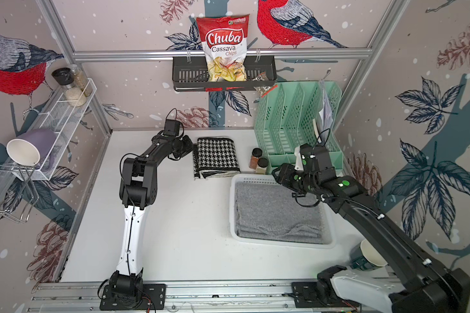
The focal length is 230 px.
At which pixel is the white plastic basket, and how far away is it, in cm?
(234, 227), 80.5 cm
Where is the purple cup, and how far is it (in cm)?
(29, 148), 61.9 cm
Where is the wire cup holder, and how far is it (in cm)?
(8, 191), 68.0 cm
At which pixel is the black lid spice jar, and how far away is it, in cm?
(75, 97), 84.5 cm
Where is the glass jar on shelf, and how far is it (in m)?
(80, 78), 0.862 m
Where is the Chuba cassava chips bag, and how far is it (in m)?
(225, 59), 0.866 m
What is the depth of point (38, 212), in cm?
79.6
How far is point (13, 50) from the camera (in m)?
0.70
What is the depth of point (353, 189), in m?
0.53
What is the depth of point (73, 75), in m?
0.85
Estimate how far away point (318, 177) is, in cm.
57.8
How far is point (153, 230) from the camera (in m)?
0.87
